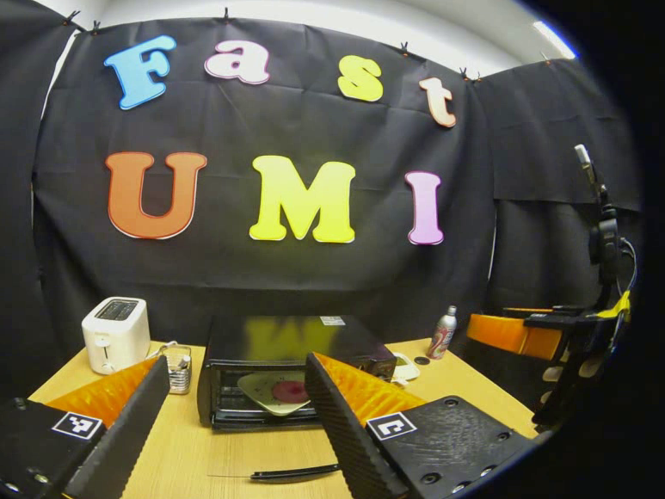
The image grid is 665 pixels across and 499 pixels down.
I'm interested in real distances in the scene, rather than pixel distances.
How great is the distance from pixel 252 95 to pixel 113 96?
452 millimetres

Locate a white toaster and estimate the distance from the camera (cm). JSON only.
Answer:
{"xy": [115, 335], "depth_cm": 37.3}

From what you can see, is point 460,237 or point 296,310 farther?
point 460,237

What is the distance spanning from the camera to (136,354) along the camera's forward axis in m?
0.423

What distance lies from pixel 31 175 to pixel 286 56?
933 millimetres

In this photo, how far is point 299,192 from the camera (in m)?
0.800

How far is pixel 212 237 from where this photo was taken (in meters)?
0.710

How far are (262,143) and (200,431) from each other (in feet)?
2.709

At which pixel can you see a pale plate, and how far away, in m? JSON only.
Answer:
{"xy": [264, 390], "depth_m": 0.436}

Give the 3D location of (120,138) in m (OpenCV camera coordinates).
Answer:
(-0.584, -0.380, 0.560)

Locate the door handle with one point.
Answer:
(295, 472)

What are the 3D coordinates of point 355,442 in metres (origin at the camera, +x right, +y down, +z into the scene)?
(0.015, 0.074, 0.073)

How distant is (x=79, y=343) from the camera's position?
548mm

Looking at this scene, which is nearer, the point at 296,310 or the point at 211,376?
the point at 211,376

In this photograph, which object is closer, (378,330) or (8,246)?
(8,246)

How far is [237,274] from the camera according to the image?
74.4cm

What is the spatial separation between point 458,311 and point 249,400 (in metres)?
0.909

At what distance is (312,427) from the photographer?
1.357 feet

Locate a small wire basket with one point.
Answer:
(179, 368)

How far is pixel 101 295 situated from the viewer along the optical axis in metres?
0.575

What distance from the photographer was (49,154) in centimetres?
43.6

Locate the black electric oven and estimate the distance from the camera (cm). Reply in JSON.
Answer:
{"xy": [288, 341], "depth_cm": 43.7}
